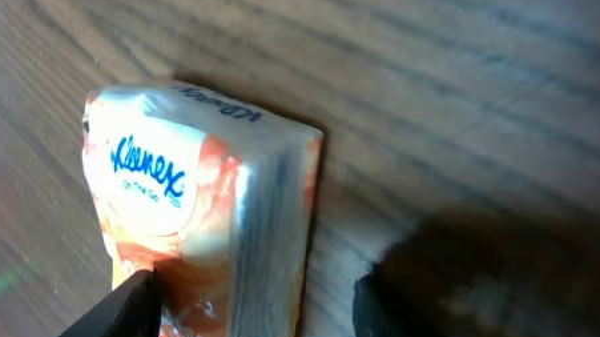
To line the hand up with the packet at (x=200, y=164), how far left or right, and how far up or down (cm)? No need to be exact. Answer: 1 cm left; 3 cm up
